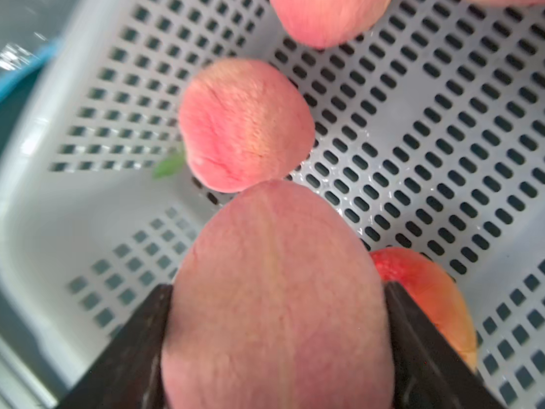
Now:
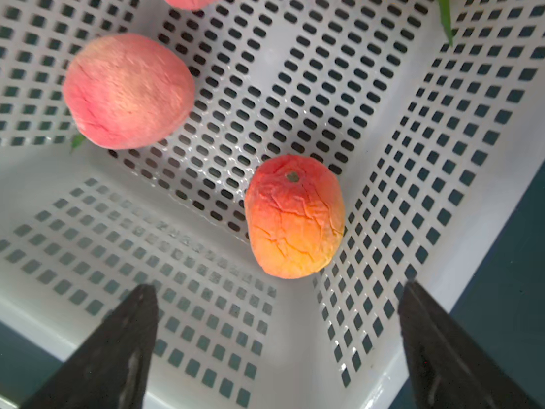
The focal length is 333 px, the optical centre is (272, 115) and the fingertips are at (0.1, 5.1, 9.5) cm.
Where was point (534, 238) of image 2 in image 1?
out of view
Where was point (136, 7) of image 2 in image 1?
[250, 31]
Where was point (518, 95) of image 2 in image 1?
out of view
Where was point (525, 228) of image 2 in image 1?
out of view
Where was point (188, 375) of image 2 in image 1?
out of view
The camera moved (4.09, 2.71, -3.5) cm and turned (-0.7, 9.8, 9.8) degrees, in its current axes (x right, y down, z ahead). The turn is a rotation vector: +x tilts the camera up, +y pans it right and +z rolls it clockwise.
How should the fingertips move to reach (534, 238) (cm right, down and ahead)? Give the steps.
Same point in image 1: out of view, so can't triangulate
Depth by eye ≈ 24.8 cm
Right of the camera ≈ 19.6 cm
Down from the camera ≈ 8.6 cm
From the fingertips = (right, down, depth) - fingertips = (19.6, 8.6, 24.8) - (0.1, 5.1, 9.5) = (19.5, 3.5, 15.3) cm
Is that point where the fingertips would close? no
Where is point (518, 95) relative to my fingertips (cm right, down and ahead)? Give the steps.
Same point in image 1: out of view, so can't triangulate
Depth by eye ≈ 15.4 cm
Right of the camera = (x - centre x) · depth / focal length = (518 - 272) · 15.4 / 333 = 11.4 cm
Down from the camera = (y - centre y) · depth / focal length = (95 - 115) · 15.4 / 333 = -0.9 cm
From the fingertips = (right, down, depth) - fingertips = (11.4, -0.9, 15.4) - (0.1, 5.1, 9.5) = (11.3, -6.0, 5.9) cm
Is that point where the fingertips would close? no
